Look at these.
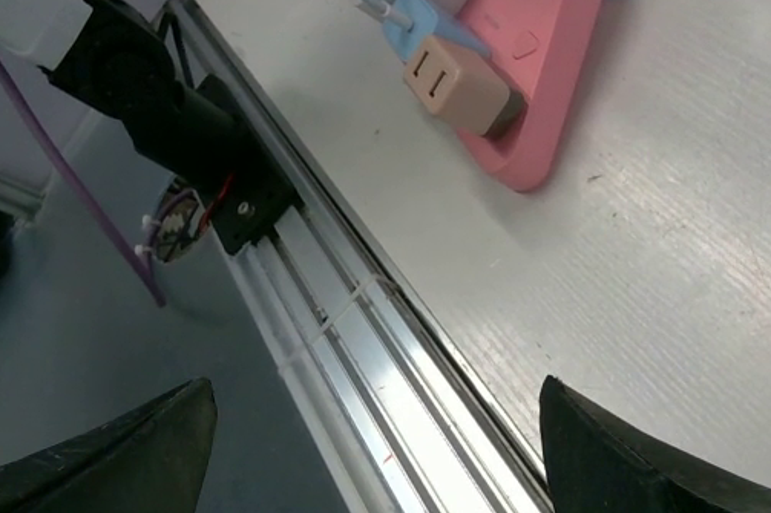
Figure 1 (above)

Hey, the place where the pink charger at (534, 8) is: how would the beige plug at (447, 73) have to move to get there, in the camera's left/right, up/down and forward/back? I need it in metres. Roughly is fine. 0.05 meters right, 0.05 meters up, 0.03 meters forward
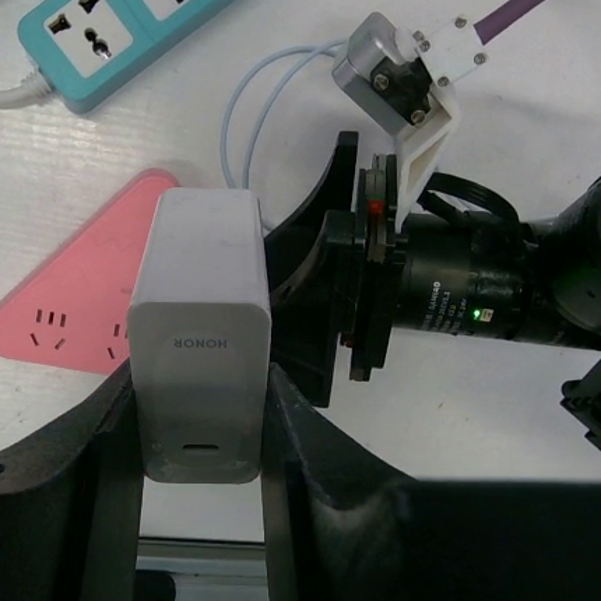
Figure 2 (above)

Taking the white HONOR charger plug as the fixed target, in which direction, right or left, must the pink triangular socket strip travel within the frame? Right
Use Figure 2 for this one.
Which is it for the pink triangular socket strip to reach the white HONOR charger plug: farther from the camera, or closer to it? Closer
